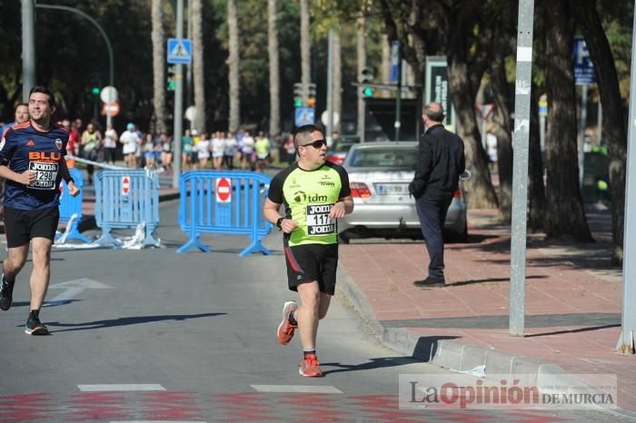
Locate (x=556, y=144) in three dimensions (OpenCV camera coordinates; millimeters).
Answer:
(3456, -968, 19500)

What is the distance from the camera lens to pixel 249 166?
5534 cm

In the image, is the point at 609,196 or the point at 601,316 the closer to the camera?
the point at 601,316

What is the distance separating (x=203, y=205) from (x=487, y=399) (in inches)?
437

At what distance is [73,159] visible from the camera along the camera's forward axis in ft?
80.4

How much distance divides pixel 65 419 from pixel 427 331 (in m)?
4.05

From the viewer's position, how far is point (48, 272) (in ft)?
35.5

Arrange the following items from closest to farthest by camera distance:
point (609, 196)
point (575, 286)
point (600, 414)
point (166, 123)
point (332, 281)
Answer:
point (600, 414), point (332, 281), point (575, 286), point (609, 196), point (166, 123)

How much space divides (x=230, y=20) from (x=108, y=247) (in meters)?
38.5

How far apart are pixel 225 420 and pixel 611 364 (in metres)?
3.07

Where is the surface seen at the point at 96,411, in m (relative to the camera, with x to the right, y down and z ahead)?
(-1.21, 1.10, 7.36)

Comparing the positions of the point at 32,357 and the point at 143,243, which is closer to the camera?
the point at 32,357

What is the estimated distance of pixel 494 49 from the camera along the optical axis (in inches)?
1098

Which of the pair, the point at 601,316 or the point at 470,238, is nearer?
the point at 601,316

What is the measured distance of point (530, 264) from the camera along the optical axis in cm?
1644

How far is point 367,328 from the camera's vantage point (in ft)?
37.9

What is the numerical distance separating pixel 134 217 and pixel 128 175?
0.61 meters

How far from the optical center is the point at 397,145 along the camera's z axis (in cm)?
2041

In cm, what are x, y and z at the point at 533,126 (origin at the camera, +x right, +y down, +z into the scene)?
(393, -155, 2450)

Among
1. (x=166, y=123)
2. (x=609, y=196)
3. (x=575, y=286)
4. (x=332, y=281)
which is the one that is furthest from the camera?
(x=166, y=123)

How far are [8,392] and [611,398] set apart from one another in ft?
11.7

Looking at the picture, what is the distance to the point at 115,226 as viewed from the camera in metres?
19.6

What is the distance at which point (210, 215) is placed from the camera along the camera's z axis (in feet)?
61.5
